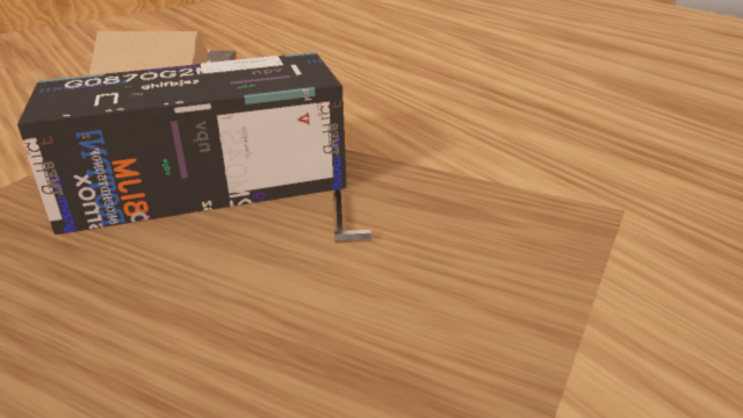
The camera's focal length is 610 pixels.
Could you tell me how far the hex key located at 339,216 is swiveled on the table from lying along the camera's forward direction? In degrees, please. 3
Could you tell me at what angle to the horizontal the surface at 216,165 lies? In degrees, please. 90
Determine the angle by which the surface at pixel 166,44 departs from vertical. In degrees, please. 50
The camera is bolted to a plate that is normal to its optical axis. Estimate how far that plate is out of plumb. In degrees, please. 31
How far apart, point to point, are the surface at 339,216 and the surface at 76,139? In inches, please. 5
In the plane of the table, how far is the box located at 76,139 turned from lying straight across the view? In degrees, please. 17
